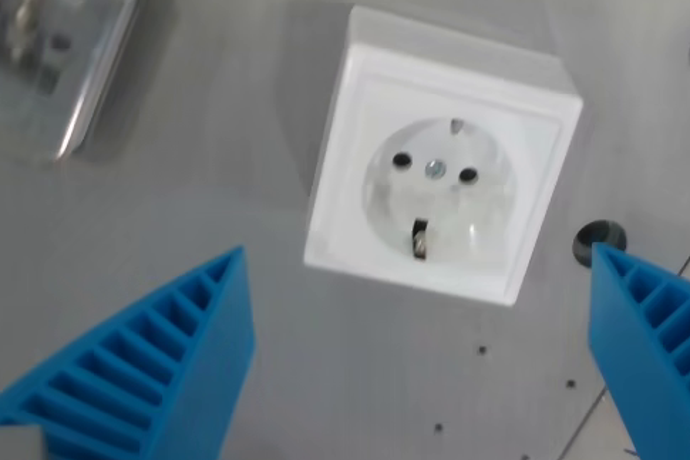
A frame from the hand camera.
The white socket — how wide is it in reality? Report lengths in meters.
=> approx. 0.060 m
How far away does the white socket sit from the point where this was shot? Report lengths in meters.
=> approx. 0.229 m
